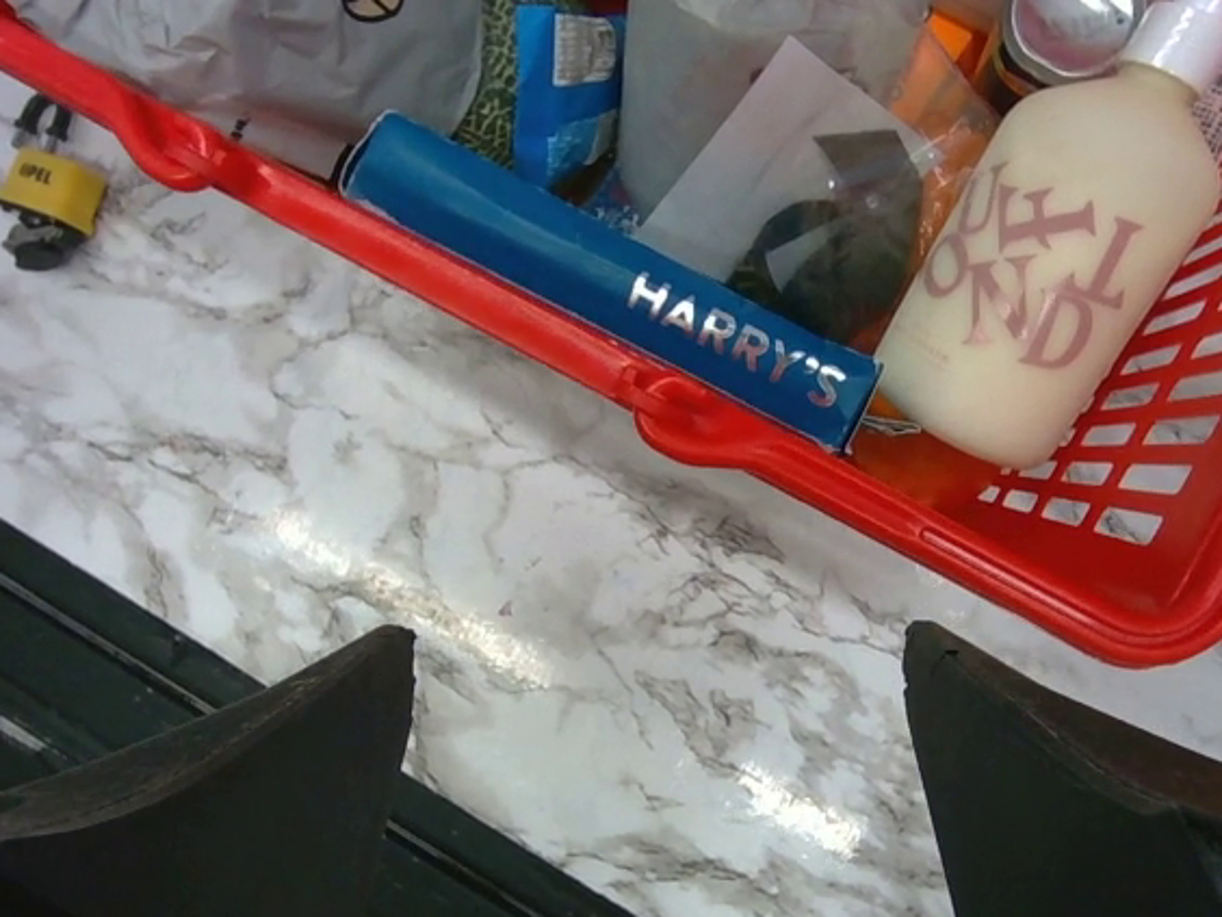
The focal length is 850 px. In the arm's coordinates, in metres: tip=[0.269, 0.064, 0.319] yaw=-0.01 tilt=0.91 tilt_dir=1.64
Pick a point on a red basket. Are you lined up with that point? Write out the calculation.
Red basket: at (1134, 547)
Going straight down, the gripper lands at: (740, 582)
Error right in the picture: about 0.123 m
Error up in the picture: about 0.015 m
Picture right, in the arm's axes = (cos(yaw), sin(yaw)) = (cos(-0.01), sin(-0.01)) = (1.000, -0.010)
Picture up, in the arm's axes = (-sin(yaw), cos(yaw)) = (0.010, 1.000)
Move = error right * picture right + error up * picture up = 0.123 * (1.000, -0.010) + 0.015 * (0.010, 1.000) = (0.123, 0.014) m
Target = tip + move = (0.269, 0.064) + (0.123, 0.014) = (0.392, 0.078) m
Length of the move = sqrt(0.123^2 + 0.014^2) = 0.124 m
Lined up (within 0.02 m)? 0.124 >= 0.02, so no
